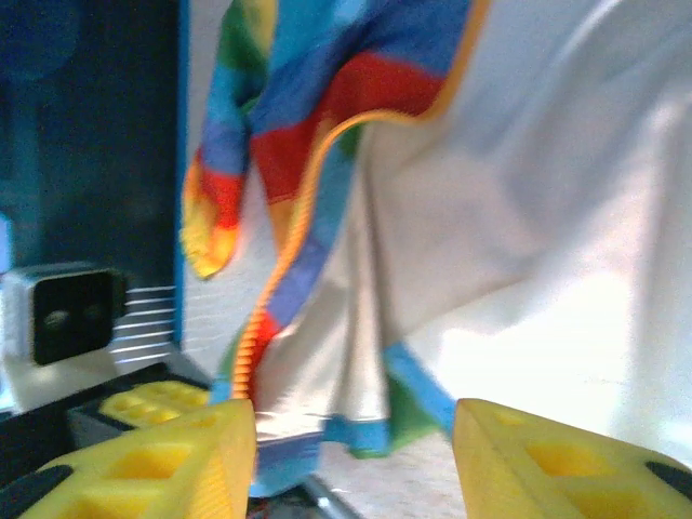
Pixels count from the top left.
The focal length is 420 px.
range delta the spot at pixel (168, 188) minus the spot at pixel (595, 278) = 48.8 cm
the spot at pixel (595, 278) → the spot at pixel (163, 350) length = 66.4 cm
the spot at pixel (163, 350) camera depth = 68.1 cm
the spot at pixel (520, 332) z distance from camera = 18.9 cm
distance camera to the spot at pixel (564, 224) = 18.4 cm
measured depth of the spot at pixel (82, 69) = 56.3 cm
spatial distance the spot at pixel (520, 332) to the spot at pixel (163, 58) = 64.9 cm
